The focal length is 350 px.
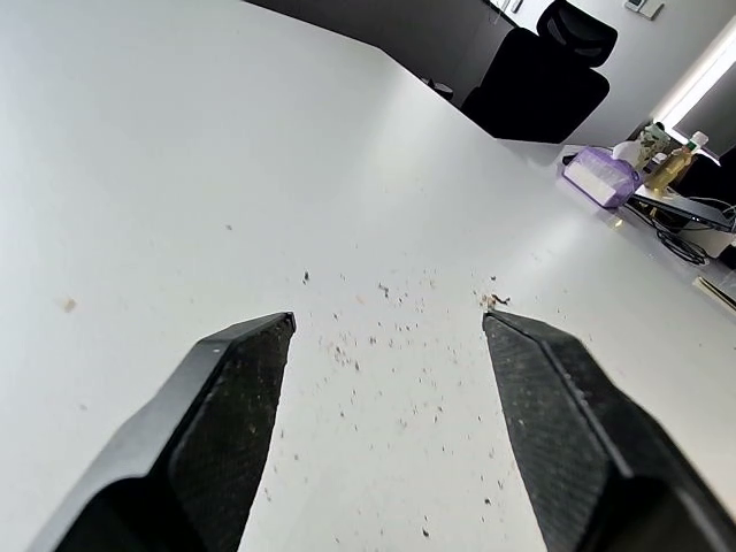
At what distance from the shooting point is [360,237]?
20.9 centimetres

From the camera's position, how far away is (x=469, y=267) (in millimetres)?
243

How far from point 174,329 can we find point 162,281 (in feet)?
0.07

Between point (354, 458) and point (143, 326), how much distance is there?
0.08m

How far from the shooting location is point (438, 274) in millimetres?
219

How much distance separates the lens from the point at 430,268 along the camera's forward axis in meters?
0.22

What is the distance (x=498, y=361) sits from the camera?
3.58 inches

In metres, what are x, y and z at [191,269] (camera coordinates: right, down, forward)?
(-0.076, -0.012, 0.140)

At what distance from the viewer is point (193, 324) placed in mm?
125

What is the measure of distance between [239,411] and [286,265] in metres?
0.11

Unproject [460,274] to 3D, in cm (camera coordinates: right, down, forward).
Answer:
(5.3, -1.6, 23.1)

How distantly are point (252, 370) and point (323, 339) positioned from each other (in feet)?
0.24

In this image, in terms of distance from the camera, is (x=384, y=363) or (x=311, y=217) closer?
(x=384, y=363)

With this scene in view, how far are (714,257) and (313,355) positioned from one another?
1.00 metres

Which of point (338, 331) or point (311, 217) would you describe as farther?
point (311, 217)

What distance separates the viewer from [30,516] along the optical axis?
7.4cm

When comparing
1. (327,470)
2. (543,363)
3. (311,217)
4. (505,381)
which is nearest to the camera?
(543,363)

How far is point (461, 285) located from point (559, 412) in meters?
0.16

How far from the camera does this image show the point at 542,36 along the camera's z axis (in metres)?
1.41

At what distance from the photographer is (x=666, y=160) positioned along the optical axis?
1024mm

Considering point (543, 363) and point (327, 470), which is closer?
point (543, 363)

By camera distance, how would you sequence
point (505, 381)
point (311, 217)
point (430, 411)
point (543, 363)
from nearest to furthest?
1. point (543, 363)
2. point (505, 381)
3. point (430, 411)
4. point (311, 217)

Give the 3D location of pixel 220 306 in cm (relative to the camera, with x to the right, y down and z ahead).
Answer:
(-6.2, 0.3, 13.5)
